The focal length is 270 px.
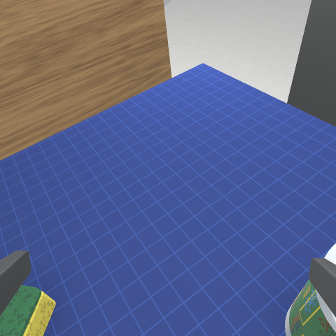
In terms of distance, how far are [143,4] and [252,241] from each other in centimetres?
46.1

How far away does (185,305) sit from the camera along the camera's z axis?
224 millimetres

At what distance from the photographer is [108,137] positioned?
38.4 cm

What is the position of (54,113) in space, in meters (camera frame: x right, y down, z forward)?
(-0.220, -0.106, 0.517)

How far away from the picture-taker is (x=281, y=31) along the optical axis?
236.0 cm

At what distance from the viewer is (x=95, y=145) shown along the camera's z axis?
0.37 metres

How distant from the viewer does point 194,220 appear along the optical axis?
27.7 cm

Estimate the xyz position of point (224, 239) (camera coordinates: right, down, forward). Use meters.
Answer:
(0.054, 0.067, 0.261)

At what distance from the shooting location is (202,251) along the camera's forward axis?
0.836 ft

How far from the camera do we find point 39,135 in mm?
524

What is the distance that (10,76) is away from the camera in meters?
0.44

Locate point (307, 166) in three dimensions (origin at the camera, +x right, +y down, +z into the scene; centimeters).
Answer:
(15.4, -0.2, 30.9)

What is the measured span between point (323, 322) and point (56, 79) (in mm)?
502

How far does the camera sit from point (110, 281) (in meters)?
0.24

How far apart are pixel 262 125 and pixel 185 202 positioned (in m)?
0.16
